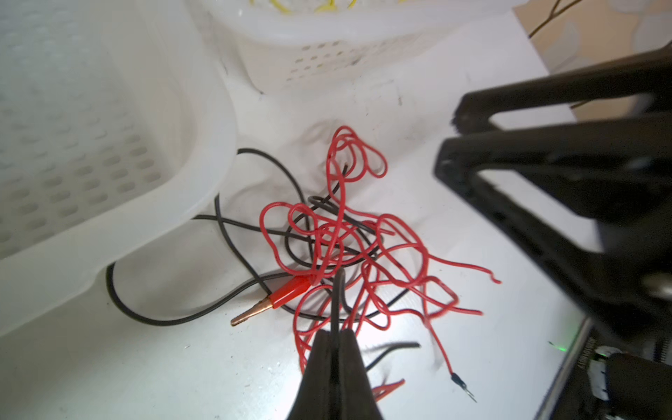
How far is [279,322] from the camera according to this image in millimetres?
179

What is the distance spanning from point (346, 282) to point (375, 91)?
0.601 ft

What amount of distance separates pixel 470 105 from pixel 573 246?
0.212ft

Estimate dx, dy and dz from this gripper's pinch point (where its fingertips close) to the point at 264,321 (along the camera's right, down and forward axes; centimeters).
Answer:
(-5.3, 2.8, 8.1)

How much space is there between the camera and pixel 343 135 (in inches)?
8.51

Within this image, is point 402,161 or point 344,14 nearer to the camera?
point 344,14

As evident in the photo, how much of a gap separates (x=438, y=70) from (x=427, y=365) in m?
0.30

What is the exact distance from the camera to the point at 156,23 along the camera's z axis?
8.6cm

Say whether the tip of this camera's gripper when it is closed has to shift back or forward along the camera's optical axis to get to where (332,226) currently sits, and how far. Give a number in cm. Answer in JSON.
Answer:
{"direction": "forward", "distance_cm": 10.6}

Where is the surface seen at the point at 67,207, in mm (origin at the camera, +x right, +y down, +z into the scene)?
(-167, -1, 145)

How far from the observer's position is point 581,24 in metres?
0.36

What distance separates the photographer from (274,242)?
187 millimetres

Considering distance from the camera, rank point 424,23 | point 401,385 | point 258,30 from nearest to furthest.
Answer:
point 258,30
point 424,23
point 401,385

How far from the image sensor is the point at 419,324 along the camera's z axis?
0.22 m

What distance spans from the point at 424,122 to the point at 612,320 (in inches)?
8.89

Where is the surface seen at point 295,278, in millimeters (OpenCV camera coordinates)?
(-31, 50, 183)

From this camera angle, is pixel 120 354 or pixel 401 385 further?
pixel 401 385

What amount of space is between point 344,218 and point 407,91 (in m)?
0.16

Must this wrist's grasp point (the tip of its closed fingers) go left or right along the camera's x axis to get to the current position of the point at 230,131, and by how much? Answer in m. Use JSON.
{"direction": "left", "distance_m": 0.038}

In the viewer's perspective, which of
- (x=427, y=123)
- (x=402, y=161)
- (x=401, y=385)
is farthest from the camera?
(x=427, y=123)

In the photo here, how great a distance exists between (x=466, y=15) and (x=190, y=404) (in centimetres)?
29.9

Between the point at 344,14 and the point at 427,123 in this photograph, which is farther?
the point at 427,123

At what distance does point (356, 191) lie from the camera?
0.717 feet

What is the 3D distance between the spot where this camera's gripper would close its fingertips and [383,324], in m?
0.13

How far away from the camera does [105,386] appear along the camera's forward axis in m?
0.14

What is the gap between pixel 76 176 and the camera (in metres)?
0.15

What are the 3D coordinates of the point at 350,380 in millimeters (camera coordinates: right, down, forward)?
(4, 46, 67)
